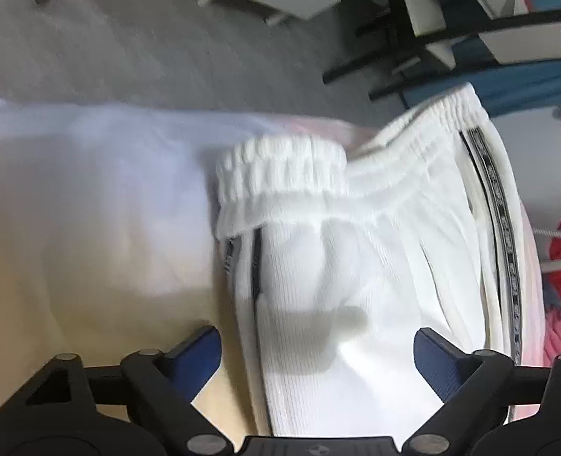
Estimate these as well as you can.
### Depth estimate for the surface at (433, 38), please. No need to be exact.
As far as I can tell, the surface at (433, 38) is 1106 mm from the camera.

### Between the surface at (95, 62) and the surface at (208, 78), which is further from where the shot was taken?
Of the surface at (208, 78) and the surface at (95, 62), the one farther from the camera is the surface at (208, 78).

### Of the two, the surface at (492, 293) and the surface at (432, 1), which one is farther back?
In this photo, of the surface at (492, 293) and the surface at (432, 1), the more distant one is the surface at (432, 1).

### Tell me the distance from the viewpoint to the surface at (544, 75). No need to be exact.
From the viewpoint of this photo, the surface at (544, 75) is 1342 mm away.

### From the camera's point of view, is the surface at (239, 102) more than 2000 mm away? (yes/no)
no

